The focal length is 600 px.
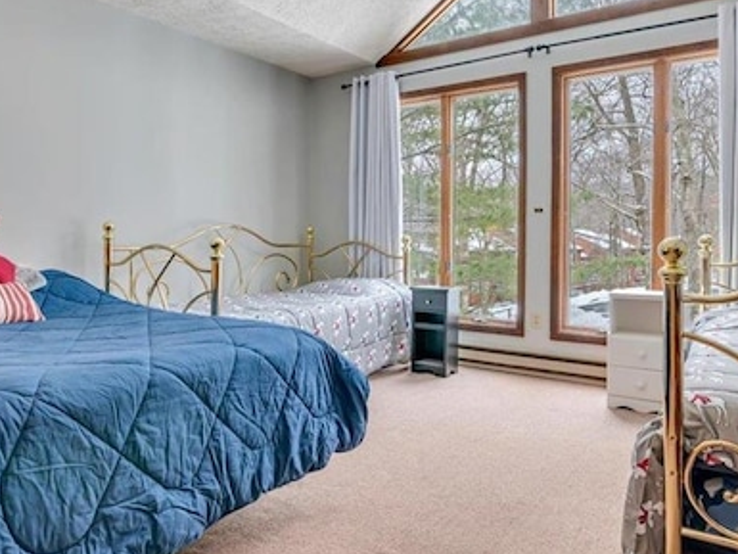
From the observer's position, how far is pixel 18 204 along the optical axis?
311cm

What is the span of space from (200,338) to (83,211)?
1980 millimetres

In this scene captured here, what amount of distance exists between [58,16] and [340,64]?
2245 mm

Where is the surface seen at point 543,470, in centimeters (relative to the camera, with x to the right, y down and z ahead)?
(70, 78, 261)

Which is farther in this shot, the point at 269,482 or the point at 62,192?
the point at 62,192

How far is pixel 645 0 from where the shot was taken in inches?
153

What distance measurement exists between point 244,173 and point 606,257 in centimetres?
265

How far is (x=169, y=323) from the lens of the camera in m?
2.25

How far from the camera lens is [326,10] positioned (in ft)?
12.9

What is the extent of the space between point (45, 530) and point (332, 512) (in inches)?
43.0

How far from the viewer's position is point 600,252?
4198mm

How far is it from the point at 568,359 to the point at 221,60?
3.24 m

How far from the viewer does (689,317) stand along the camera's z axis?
149 inches

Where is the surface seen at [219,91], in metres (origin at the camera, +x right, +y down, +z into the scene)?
(-1.11, -1.38, 4.30)

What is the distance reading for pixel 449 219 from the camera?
15.7ft

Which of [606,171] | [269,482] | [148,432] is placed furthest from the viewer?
[606,171]

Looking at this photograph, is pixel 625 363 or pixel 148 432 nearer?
pixel 148 432

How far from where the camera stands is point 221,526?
80.0 inches

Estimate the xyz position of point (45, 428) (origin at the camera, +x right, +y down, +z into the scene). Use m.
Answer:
(-0.73, 0.34, 1.32)

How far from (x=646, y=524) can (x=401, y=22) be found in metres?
3.80

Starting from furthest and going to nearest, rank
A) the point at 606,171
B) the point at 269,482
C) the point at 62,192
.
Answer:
the point at 606,171 > the point at 62,192 > the point at 269,482

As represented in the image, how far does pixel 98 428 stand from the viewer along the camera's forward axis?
1.43 metres

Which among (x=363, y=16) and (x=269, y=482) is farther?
(x=363, y=16)
